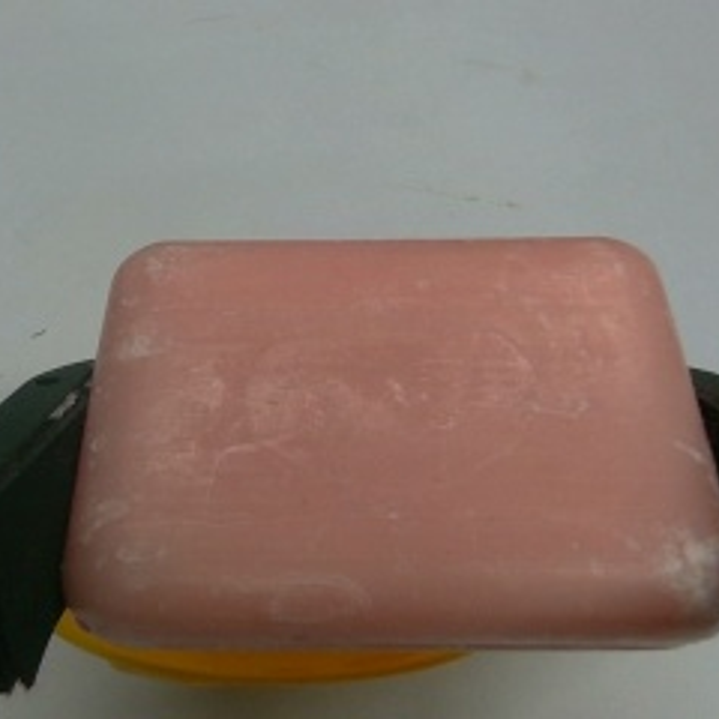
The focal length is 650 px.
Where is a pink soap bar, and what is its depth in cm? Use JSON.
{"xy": [396, 456], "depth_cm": 7.3}
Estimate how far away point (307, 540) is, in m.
0.069
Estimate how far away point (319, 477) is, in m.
0.072
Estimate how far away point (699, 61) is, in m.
0.268
